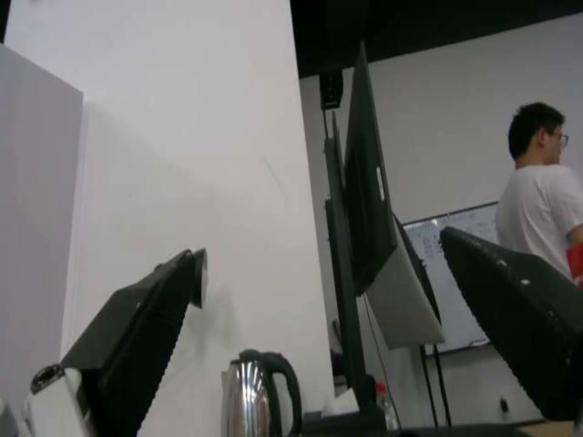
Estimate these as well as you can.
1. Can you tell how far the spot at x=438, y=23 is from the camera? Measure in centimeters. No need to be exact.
about 319 cm
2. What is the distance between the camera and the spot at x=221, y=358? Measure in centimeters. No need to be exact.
about 87 cm
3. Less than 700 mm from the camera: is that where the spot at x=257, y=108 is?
no
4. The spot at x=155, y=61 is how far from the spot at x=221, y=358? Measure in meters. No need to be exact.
about 0.82 m
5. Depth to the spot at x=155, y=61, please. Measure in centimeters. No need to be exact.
about 106 cm
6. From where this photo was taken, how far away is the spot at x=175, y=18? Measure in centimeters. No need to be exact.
about 110 cm
